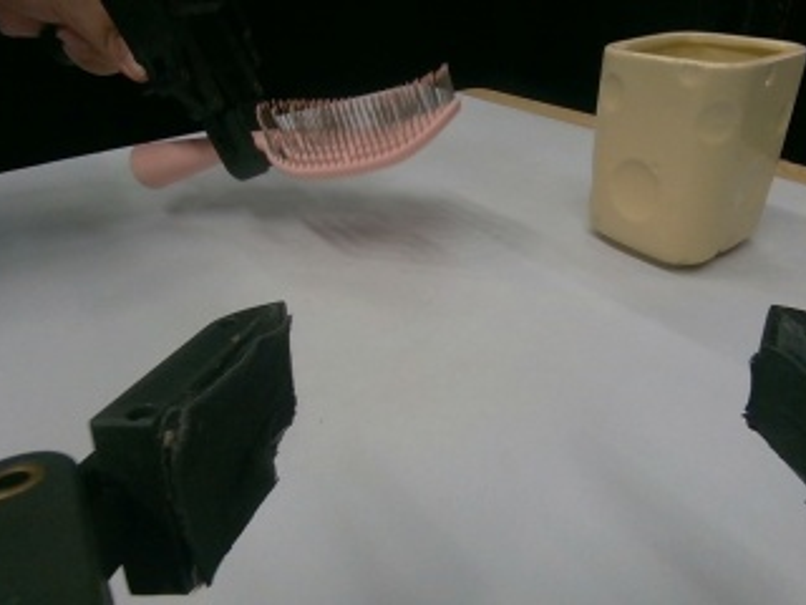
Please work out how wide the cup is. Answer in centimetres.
9.8 centimeters
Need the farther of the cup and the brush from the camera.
The brush
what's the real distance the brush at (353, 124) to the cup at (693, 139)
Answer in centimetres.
18.2 centimeters
